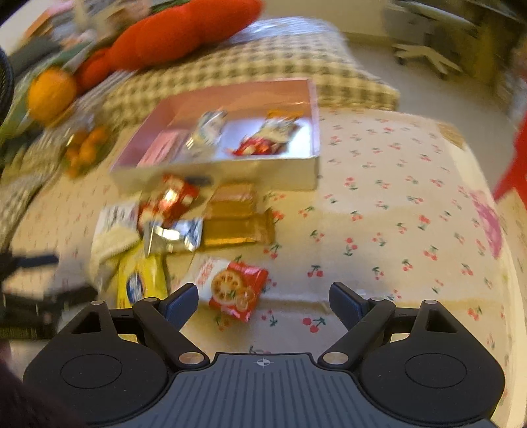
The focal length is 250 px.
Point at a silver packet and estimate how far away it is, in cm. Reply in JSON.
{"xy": [181, 236], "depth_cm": 21.0}
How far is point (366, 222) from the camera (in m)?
0.220
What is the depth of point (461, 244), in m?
0.189
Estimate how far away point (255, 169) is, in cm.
23.5
